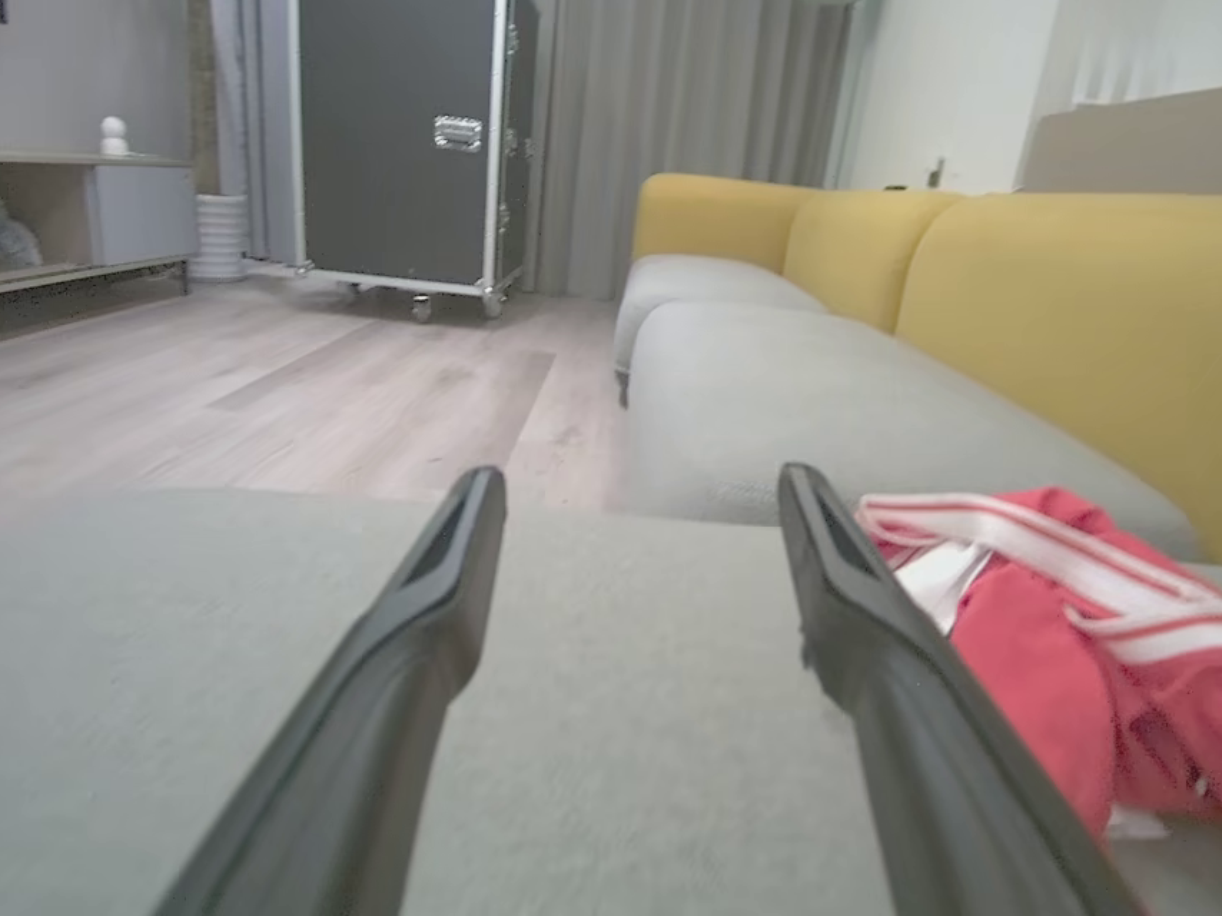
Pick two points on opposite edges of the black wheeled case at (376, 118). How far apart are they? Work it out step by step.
Actual size: about 73.8 cm
Edge pixels: (293, 119), (506, 117)
Apparent size = sqrt((506 - 293)^2 + (119 - 117)^2) = 213 px
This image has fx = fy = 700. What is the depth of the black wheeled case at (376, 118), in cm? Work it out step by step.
Distance from the camera = focal length * actual size / apparent size = 700 * 73.8 / 213 = 242.5 cm
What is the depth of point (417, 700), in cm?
7.1
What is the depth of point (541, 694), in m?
0.288
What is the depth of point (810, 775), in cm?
26.0
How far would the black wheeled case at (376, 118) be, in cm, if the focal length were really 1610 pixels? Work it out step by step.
Distance from the camera = focal length * actual size / apparent size = 1610 * 73.8 / 213 = 557.8 cm
